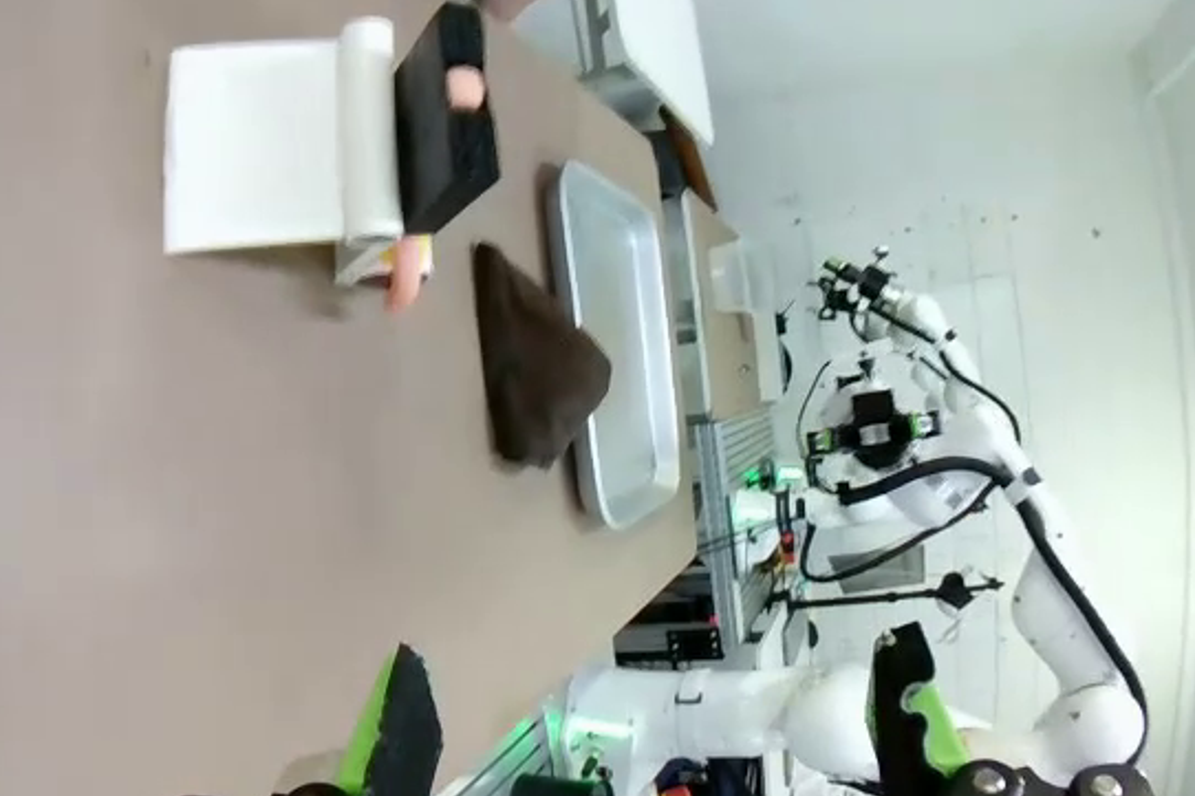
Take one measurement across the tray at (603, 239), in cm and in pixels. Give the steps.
True span ≈ 37.2 cm
Edge pixels: (596, 172), (638, 522)
Apparent span = √((638 − 596)² + (522 − 172)²) = 353 px
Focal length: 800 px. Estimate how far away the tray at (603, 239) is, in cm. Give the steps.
Distance from the camera = focal length × true span ÷ apparent span = 800 × 37.2 ÷ 353 = 84.3 cm
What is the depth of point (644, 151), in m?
1.091
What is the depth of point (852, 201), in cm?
357.7
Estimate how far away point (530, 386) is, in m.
0.612
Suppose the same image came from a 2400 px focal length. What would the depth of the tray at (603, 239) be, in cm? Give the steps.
Distance from the camera = focal length × true span ÷ apparent span = 2400 × 37.2 ÷ 353 = 252.9 cm
